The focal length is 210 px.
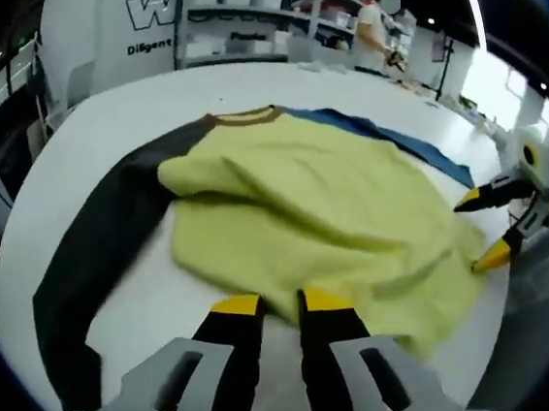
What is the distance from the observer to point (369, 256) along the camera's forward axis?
0.140 meters

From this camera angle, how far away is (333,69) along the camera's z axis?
3.195 ft

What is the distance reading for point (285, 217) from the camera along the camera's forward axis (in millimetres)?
169

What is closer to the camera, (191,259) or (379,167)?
(191,259)

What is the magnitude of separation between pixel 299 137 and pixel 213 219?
180 mm

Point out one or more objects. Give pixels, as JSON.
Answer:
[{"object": "person", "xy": [369, 29]}, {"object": "white table", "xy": [92, 129]}, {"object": "white wall panel", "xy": [112, 13]}]

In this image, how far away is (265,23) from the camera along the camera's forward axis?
6.449ft

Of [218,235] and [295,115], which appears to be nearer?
[218,235]

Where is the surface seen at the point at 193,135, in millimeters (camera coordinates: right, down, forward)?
(-113, -96, 258)

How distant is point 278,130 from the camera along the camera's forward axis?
0.944 ft

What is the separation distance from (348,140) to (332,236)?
0.203 m

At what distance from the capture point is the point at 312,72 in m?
0.803

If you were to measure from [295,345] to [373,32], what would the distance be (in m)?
1.968

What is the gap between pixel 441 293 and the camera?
4.86 inches

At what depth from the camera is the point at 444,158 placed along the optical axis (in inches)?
12.61

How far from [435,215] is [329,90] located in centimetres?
50.4

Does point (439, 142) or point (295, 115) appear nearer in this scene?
point (295, 115)

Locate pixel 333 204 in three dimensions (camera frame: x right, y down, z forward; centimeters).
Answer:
(5.5, -0.1, 18.9)
